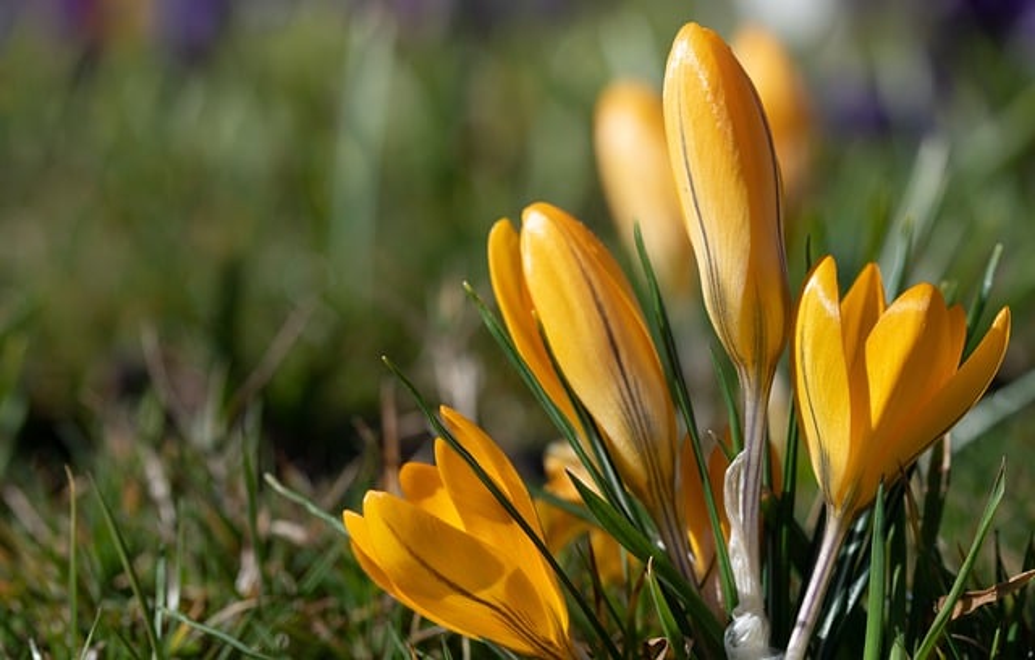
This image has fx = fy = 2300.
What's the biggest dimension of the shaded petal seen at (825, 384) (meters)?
0.029 m.

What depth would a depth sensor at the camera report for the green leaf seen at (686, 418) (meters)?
0.296 m.

